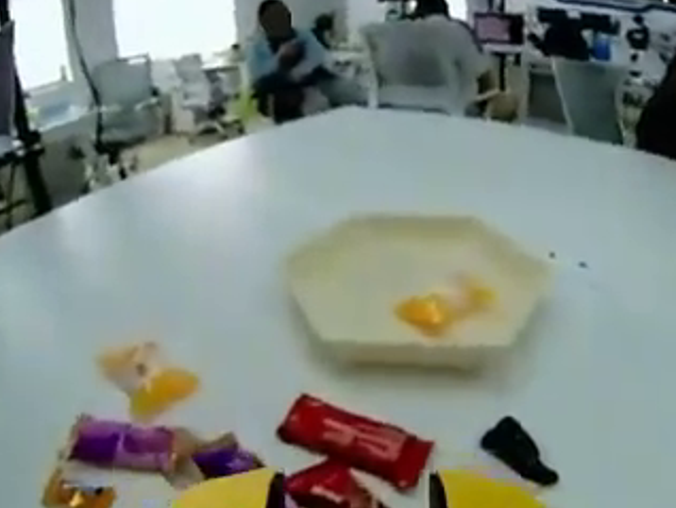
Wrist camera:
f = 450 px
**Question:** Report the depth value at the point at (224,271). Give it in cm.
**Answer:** 42.2 centimetres

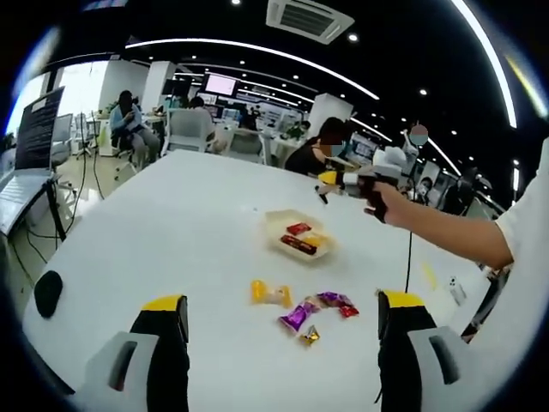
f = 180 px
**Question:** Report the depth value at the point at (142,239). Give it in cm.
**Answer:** 31.3 centimetres

